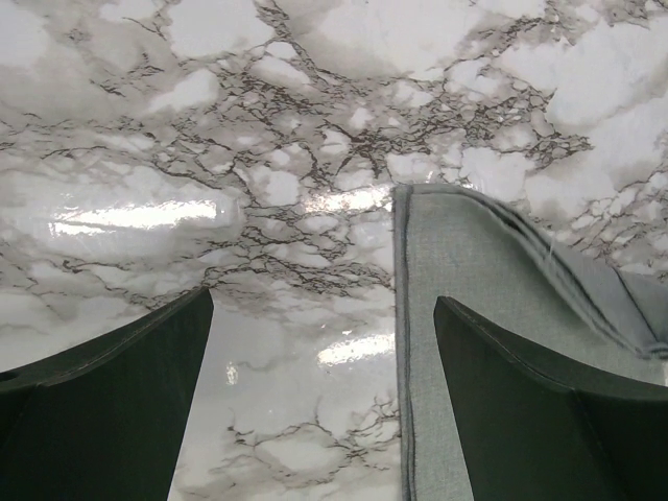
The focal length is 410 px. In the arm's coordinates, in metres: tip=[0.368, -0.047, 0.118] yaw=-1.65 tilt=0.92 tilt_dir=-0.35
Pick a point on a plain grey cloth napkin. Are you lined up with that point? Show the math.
Plain grey cloth napkin: at (464, 245)
Where the gripper would land if it went straight down: (270, 287)
Gap right in the picture ≈ 0.137 m
Gap up in the picture ≈ 0.026 m
Picture right, in the arm's axes = (cos(yaw), sin(yaw)) = (cos(-1.65), sin(-1.65)) = (-0.079, -0.997)
Picture up, in the arm's axes = (-sin(yaw), cos(yaw)) = (0.997, -0.079)
Move = gap right × picture right + gap up × picture up = 0.137 × (-0.079, -0.997) + 0.026 × (0.997, -0.079) = (0.015, -0.139) m
Goal = tip + move = (0.368, -0.047) + (0.015, -0.139) = (0.383, -0.186) m
Length of the move = √(0.015² + (-0.139)²) = 0.140 m
Lined up (within 0.02 m)? 0.140 ≥ 0.02, so no
